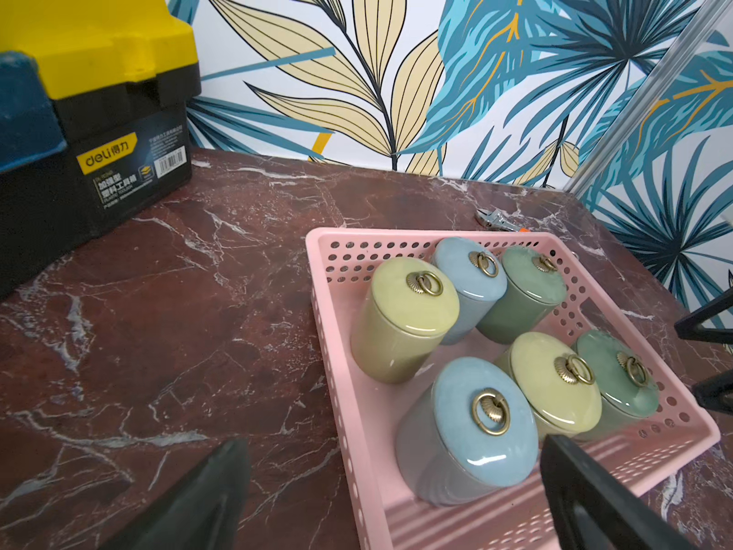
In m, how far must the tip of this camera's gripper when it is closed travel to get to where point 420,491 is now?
0.177

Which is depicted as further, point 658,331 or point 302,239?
point 658,331

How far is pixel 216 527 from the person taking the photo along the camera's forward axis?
0.279 ft

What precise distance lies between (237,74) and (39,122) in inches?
10.44

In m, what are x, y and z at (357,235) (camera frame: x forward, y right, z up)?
(0.297, -0.008, 0.036)

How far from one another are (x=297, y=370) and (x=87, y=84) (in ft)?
0.824

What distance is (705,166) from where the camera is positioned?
0.548 metres

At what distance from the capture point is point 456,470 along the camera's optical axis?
0.612 feet

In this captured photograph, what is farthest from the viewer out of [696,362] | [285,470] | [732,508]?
[696,362]

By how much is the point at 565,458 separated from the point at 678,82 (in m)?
0.886

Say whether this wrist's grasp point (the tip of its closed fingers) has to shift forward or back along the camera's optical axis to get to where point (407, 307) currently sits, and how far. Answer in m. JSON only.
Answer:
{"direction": "forward", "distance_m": 0.144}

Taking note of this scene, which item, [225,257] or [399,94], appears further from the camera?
[399,94]

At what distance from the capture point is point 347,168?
0.523 m

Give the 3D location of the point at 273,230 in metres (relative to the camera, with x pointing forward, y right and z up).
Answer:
(0.387, -0.111, 0.051)

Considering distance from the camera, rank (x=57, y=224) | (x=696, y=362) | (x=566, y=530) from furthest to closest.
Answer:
(x=696, y=362) → (x=57, y=224) → (x=566, y=530)

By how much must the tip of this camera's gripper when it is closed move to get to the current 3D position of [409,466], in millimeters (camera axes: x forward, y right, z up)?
(139, 25, -87)

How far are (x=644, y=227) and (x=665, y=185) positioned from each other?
90 millimetres

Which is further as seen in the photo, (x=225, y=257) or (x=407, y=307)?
(x=225, y=257)

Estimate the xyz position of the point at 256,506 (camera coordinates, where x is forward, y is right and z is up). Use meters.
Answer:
(0.218, -0.074, -0.147)

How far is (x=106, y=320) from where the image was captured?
0.898ft

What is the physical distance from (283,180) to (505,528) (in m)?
0.447

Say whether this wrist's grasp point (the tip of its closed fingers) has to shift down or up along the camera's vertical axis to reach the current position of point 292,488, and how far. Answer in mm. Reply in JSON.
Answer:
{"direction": "down", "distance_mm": 94}

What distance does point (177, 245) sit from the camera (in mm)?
338

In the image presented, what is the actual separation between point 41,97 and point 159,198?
15.3 cm

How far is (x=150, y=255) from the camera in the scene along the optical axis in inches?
12.70

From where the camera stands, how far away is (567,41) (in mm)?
514

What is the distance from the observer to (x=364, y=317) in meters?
0.265
